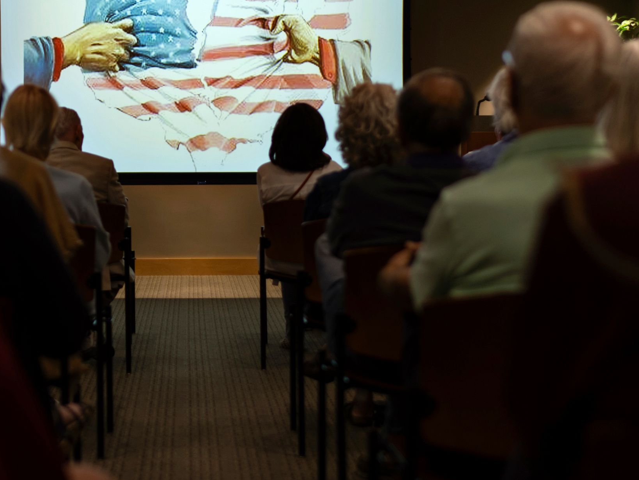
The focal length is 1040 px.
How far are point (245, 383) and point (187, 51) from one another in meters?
3.81

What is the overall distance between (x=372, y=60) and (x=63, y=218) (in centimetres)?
545

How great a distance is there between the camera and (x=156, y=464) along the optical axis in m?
3.48

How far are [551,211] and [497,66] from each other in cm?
878

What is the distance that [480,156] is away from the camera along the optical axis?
359 centimetres

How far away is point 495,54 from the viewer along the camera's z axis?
9.45m

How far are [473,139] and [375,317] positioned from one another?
17.2 ft

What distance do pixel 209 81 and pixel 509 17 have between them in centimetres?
312

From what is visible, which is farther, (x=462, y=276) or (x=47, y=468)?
(x=462, y=276)

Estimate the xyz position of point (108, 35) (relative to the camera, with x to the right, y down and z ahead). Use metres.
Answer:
(-1.59, -1.54, 7.69)

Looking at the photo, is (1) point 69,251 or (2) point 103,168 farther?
(2) point 103,168

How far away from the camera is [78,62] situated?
7689 mm

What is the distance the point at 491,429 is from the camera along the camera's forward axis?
1.80 meters

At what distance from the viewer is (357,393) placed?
403 centimetres

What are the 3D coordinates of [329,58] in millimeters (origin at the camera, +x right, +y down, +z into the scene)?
(68, -1365, 7878)

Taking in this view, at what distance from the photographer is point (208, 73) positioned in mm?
7796

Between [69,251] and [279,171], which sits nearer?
[69,251]

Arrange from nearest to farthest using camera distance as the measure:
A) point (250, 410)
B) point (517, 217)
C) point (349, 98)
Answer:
1. point (517, 217)
2. point (349, 98)
3. point (250, 410)

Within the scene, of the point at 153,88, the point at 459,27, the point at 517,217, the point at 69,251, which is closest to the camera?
the point at 517,217

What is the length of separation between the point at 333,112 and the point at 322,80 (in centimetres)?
25

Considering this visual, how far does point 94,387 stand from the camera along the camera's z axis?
4475mm

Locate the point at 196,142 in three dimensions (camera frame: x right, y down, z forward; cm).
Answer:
(-95, -75, 794)

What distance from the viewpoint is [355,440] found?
3.75 m
